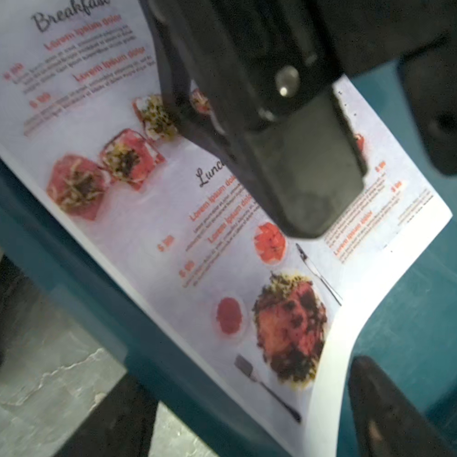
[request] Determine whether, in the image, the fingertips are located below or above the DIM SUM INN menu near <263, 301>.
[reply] Below
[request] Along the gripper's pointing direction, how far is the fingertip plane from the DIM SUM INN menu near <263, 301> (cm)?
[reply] About 3.4 centimeters
